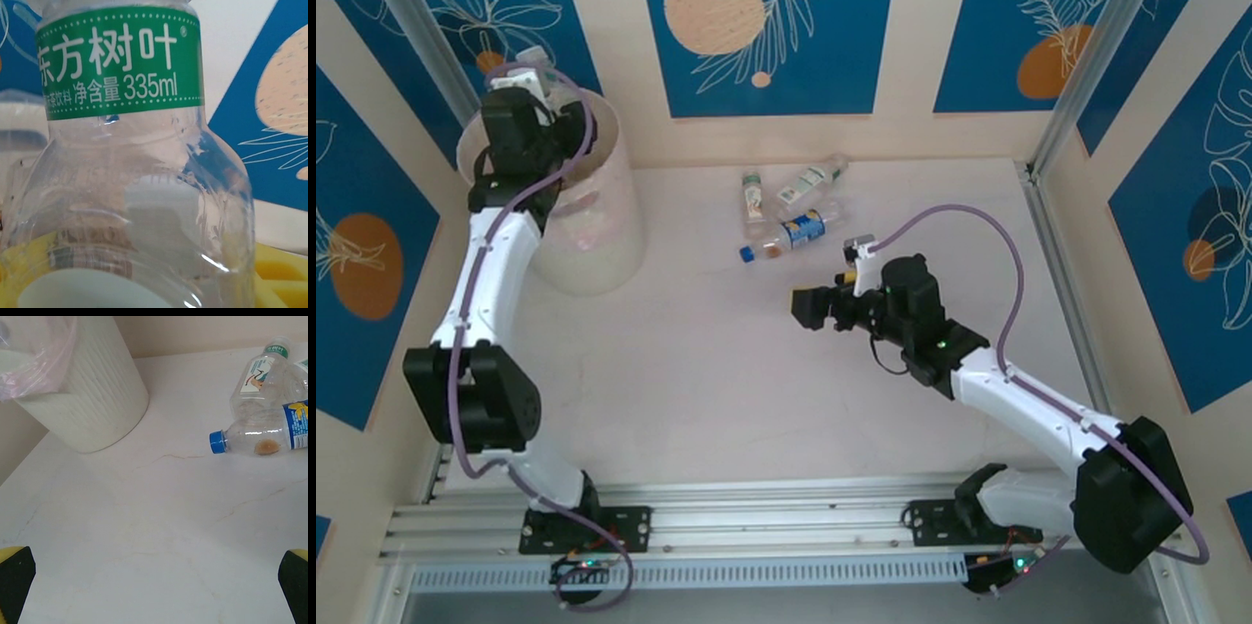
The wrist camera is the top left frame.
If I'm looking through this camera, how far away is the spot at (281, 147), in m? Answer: 0.378 m.
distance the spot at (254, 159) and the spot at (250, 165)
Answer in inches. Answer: 0.6 in.
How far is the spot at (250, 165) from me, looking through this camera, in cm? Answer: 40.6 cm.
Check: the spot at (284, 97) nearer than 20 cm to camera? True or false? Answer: False.
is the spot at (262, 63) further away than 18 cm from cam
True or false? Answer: True.
